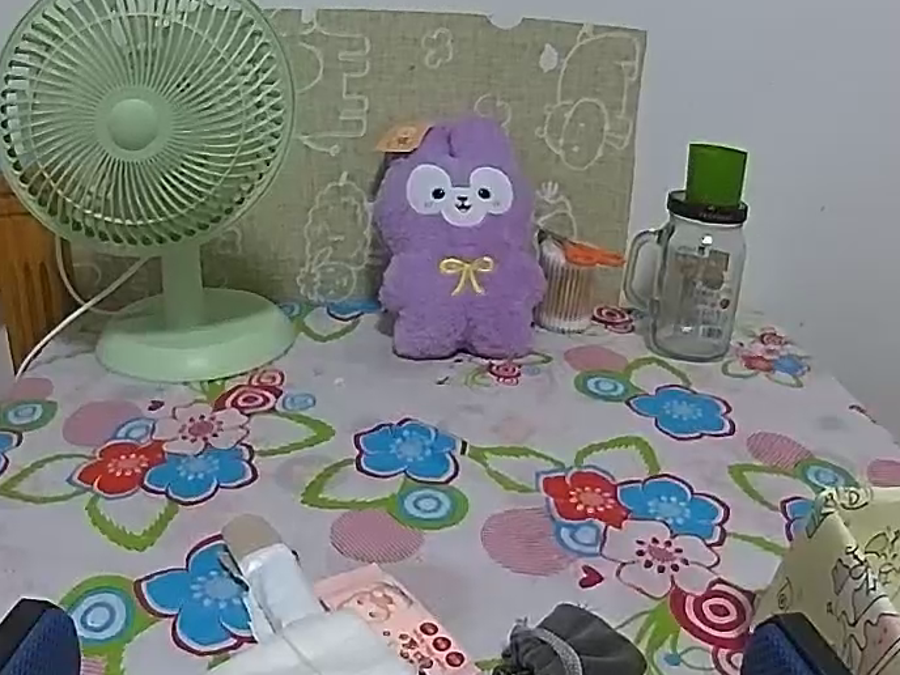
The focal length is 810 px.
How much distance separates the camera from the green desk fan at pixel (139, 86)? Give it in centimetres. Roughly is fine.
48 cm

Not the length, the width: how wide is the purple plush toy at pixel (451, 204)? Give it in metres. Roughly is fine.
0.13 m

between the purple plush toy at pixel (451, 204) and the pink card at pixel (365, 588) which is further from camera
The purple plush toy

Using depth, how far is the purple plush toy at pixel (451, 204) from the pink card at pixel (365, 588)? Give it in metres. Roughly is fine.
0.37 m

